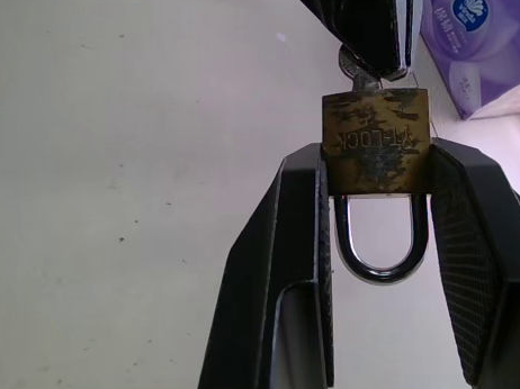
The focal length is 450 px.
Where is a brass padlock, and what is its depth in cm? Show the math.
Position in the image: (377, 129)
Edge pixels: (323, 143), (430, 140)
Apparent size = sqrt((430 - 323)**2 + (143 - 140)**2) = 107 px
Actual size ~ 2.3 cm
Distance from the camera = focal length * actual size / apparent size = 450 * 2.3 / 107 = 9.7 cm
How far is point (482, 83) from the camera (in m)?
0.270
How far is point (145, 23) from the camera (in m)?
0.200
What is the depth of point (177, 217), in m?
0.174
